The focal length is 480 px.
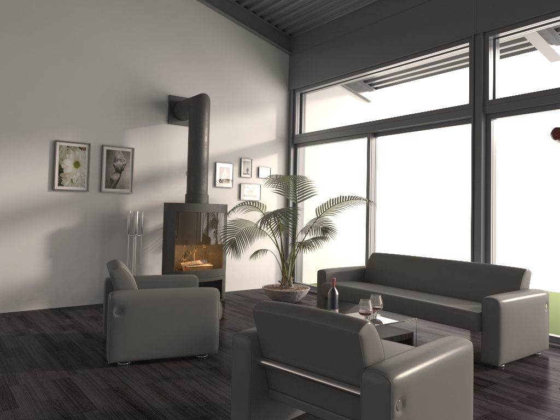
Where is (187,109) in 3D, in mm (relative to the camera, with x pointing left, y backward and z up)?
(1173, -6135, 1040)

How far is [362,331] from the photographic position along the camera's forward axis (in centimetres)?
201

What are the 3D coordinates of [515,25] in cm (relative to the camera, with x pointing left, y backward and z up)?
(-233, -479, 164)

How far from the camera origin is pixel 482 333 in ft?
12.4

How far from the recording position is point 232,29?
23.1 ft

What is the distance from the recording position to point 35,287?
5.44m

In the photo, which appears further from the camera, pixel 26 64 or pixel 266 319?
pixel 26 64

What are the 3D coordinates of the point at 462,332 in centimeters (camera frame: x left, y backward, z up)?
(-182, -483, -141)

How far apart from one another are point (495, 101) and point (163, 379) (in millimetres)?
4045

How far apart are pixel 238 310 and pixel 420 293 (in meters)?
2.13

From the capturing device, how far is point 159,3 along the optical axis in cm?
639

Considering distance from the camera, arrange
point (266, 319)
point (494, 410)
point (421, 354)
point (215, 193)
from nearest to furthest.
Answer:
point (421, 354) < point (266, 319) < point (494, 410) < point (215, 193)

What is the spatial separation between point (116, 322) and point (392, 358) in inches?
87.9

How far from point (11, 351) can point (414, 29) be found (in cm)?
526

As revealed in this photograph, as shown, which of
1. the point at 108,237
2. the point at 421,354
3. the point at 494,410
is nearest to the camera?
the point at 421,354

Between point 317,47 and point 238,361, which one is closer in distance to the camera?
point 238,361

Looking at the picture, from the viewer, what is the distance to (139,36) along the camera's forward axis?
6215 millimetres

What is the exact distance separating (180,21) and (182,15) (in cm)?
10

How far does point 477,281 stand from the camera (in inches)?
176

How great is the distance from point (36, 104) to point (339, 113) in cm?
475

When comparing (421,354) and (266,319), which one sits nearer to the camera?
(421,354)

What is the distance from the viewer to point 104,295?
4275 mm

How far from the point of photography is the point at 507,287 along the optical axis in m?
4.25
